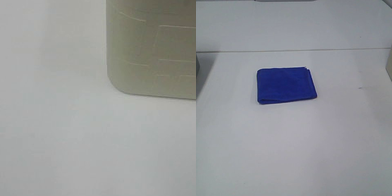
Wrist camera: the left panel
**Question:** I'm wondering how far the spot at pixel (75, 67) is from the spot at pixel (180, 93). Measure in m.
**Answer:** 0.133

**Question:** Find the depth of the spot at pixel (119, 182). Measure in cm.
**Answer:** 37.4

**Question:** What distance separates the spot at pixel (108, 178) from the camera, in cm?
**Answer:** 37.5

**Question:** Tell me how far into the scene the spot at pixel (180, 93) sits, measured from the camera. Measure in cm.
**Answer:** 41.6

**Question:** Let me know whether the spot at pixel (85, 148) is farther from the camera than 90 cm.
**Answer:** no

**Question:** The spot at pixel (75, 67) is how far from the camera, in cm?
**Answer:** 45.3

